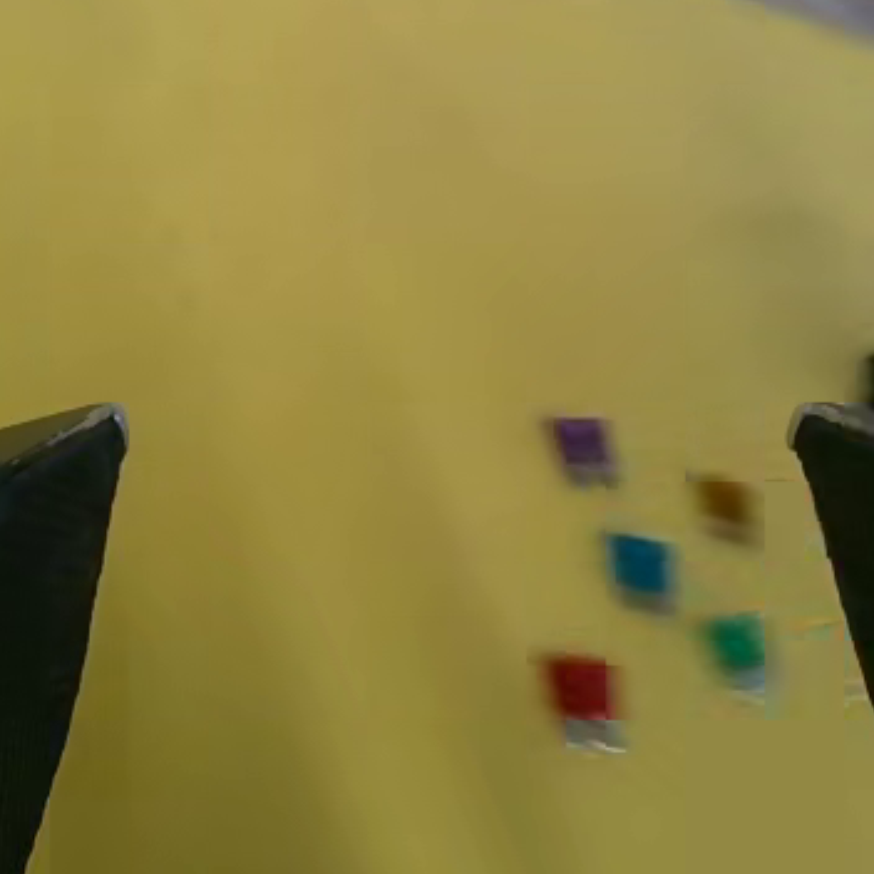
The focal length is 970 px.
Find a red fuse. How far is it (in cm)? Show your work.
Location: (579, 679)
Edge pixels: (575, 655), (591, 746)
Apparent span = sqrt((591 - 575)**2 + (746 - 655)**2) = 92 px
Actual span ~ 1.9 cm
Depth = focal length * actual span / apparent span = 970 * 1.9 / 92 = 20.0 cm
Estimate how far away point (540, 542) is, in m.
0.220
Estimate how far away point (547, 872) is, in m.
0.173
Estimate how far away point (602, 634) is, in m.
0.214
